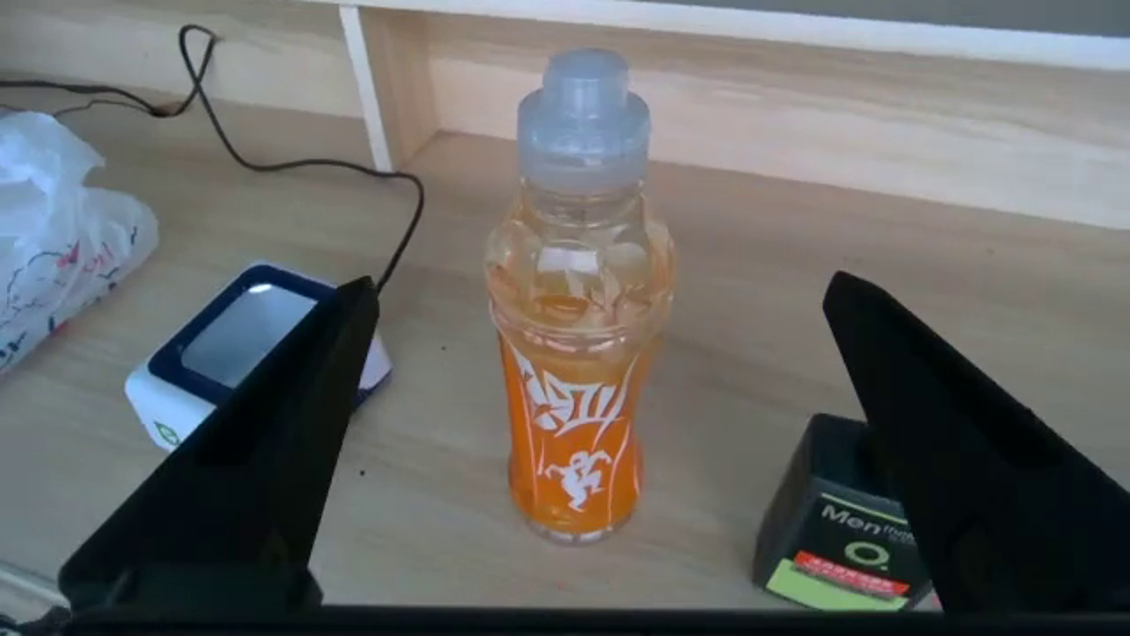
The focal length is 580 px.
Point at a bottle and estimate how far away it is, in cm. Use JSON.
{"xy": [578, 246], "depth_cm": 18.2}
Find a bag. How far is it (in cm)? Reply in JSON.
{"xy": [76, 228], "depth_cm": 40.9}
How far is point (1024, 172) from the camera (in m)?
0.436
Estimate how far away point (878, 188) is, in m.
0.481
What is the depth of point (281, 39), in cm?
56.5
